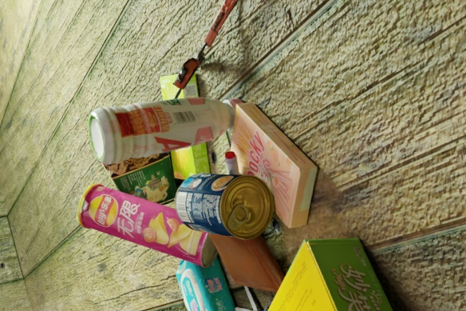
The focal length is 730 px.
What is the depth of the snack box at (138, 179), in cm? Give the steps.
Edge pixels: (111, 178), (174, 178)
Physical span across the view ≈ 10.1 cm
Span in the image = 174 - 111 = 63 px
Distance from the camera = focal length × physical span / span in the image = 730 × 10.1 / 63 = 117.0 cm
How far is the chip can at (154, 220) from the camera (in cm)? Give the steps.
Edge pixels: (79, 201), (215, 246)
Physical span across the view ≈ 21.2 cm
Span in the image = √((215 - 79)² + (246 - 201)²) = 143 px
Distance from the camera = focal length × physical span / span in the image = 730 × 21.2 / 143 = 108.2 cm
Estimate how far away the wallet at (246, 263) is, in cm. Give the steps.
Edge pixels: (209, 235), (277, 289)
Physical span across the view ≈ 11.5 cm
Span in the image = √((277 - 209)² + (289 - 235)²) = 87 px
Distance from the camera = focal length × physical span / span in the image = 730 × 11.5 / 87 = 96.5 cm
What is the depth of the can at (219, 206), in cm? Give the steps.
Edge pixels: (175, 204), (274, 208)
Physical span across the view ≈ 12.1 cm
Span in the image = √((274 - 175)² + (208 - 204)²) = 99 px
Distance from the camera = focal length × physical span / span in the image = 730 × 12.1 / 99 = 89.2 cm
